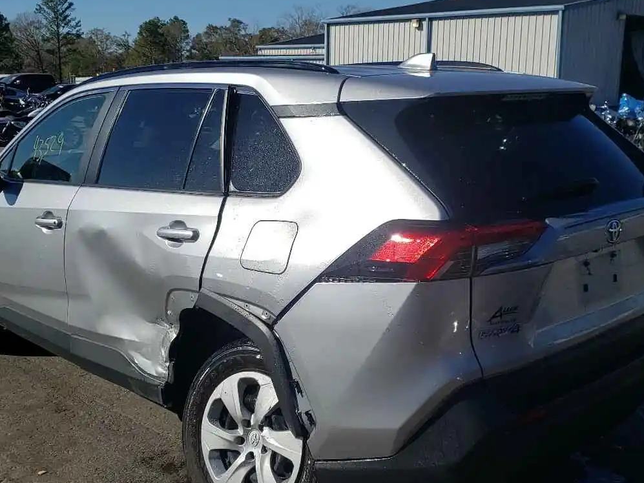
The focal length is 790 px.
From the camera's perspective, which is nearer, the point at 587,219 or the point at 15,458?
the point at 587,219

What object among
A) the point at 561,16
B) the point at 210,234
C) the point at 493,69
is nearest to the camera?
the point at 210,234

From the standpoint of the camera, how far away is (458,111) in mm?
2879

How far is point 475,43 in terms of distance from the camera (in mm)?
24626

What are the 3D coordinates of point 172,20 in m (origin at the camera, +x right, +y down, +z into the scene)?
(-15.06, -22.14, 78.92)

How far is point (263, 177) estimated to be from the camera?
3.09m

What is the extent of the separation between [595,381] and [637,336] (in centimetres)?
41

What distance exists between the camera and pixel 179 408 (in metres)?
3.65

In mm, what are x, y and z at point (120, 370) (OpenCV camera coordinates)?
(-957, 615, 3695)

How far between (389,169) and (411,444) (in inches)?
36.3

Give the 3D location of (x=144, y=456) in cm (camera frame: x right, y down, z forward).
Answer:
(-89, 107, 389)

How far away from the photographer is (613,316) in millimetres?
3123

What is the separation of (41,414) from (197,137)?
197 cm

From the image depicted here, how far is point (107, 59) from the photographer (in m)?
77.2

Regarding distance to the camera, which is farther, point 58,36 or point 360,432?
point 58,36

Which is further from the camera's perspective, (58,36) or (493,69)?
(58,36)

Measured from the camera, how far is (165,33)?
74754 millimetres

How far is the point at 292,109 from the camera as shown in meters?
3.04

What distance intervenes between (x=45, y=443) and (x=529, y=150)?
2.81 m

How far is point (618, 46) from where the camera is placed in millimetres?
24481

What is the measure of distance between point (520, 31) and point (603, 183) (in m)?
21.4

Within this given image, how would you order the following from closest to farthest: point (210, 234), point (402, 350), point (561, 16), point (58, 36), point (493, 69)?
point (402, 350), point (210, 234), point (493, 69), point (561, 16), point (58, 36)

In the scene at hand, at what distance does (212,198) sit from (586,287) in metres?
1.51
